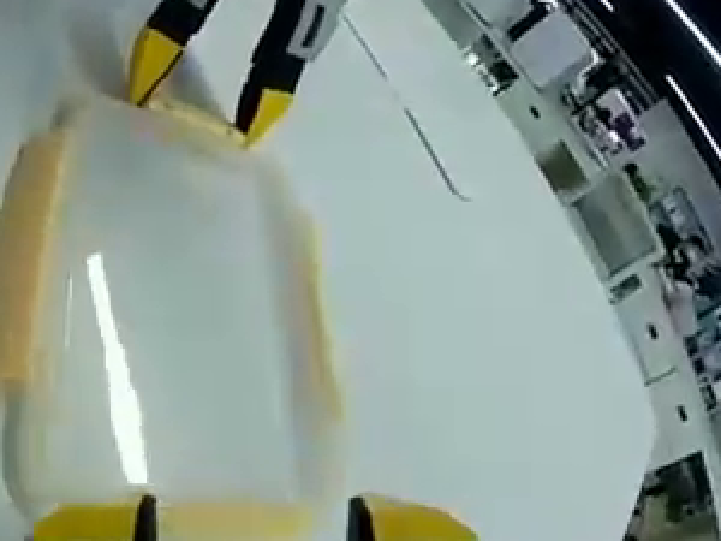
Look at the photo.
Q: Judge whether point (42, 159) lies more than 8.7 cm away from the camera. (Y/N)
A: Y.
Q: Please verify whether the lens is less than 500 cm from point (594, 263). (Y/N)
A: Y.
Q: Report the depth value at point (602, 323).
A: 85.6 cm.
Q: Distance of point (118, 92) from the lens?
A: 25.0 cm.
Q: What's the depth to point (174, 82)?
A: 29.1 cm.
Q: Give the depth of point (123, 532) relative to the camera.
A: 8.1 cm.
